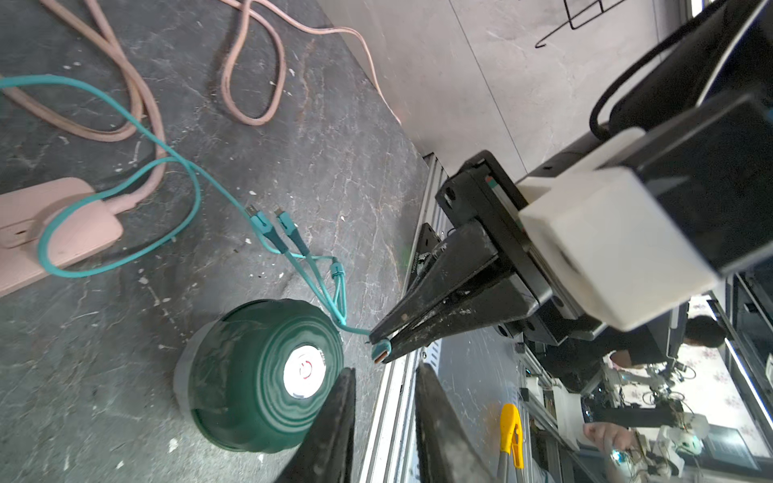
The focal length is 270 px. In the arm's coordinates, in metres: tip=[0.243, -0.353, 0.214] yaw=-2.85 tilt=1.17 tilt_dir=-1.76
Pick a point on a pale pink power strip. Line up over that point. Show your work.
Pale pink power strip: pixel (103, 225)
Going straight down, the gripper lands at: (271, 384)
Error right in the image ≈ -0.091 m
Error up in the image ≈ 0.085 m
Image right, in the arm's axes = (cos(yaw), sin(yaw)) = (cos(-2.85), sin(-2.85)) = (-0.958, -0.287)
Image up, in the arm's axes = (-sin(yaw), cos(yaw)) = (0.287, -0.958)
Move = error right · image right + error up · image up = -0.091 · (-0.958, -0.287) + 0.085 · (0.287, -0.958) = (0.112, -0.055) m
New position = tip + move = (0.243, -0.353) + (0.112, -0.055) = (0.355, -0.408) m
Length of the move = √(0.112² + (-0.055)²) = 0.125 m
Lined up already (within 0.02 m)? 0.125 ≥ 0.02, so no
